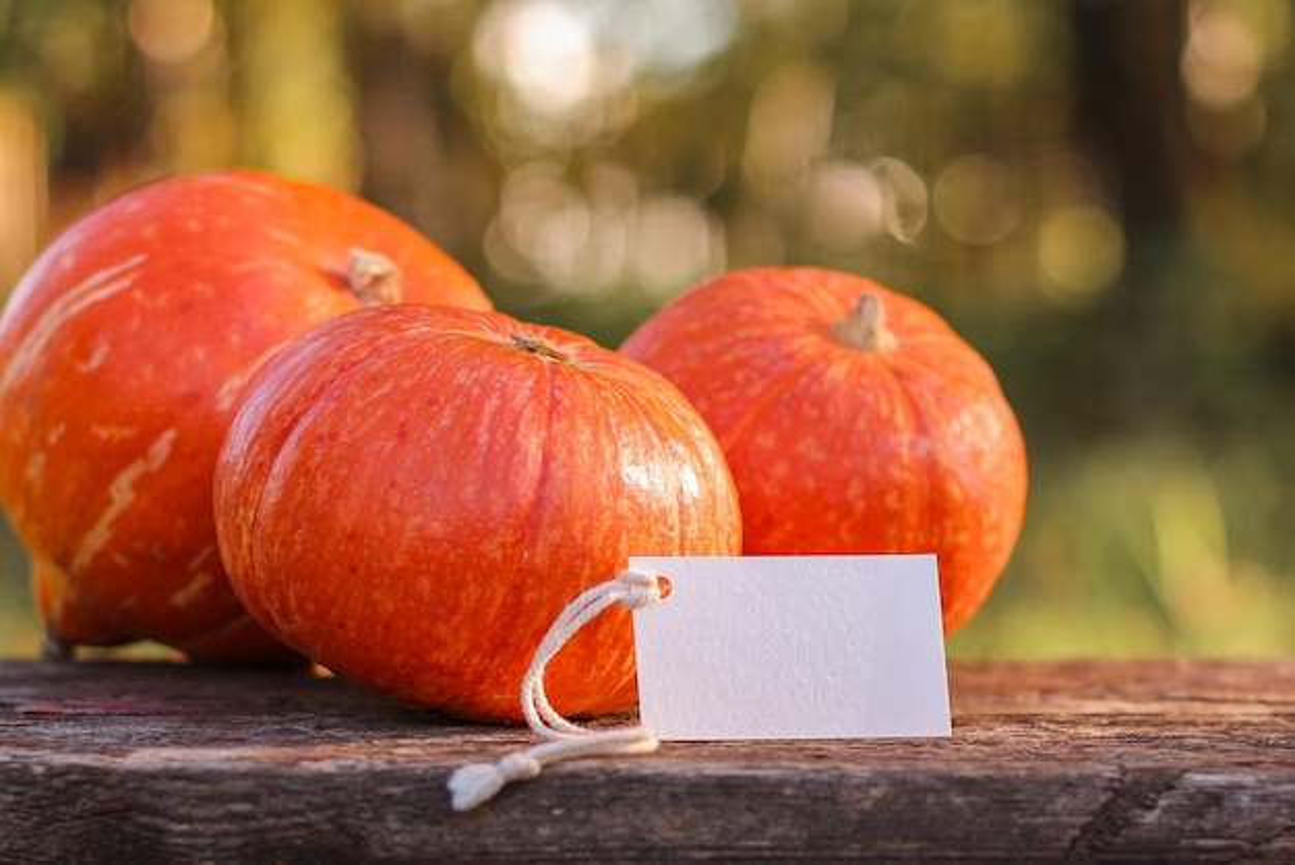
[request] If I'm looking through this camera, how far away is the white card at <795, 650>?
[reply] 622 mm
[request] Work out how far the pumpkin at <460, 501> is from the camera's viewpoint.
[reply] 615 mm
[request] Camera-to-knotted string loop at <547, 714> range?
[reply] 597 mm
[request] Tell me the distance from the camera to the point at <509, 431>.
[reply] 621 mm
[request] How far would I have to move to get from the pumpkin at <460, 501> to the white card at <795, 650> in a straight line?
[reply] 104 mm
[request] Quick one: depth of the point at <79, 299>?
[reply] 751 mm
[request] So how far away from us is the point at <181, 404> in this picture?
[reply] 730 mm
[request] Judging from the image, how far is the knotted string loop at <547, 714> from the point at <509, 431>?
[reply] 82 mm
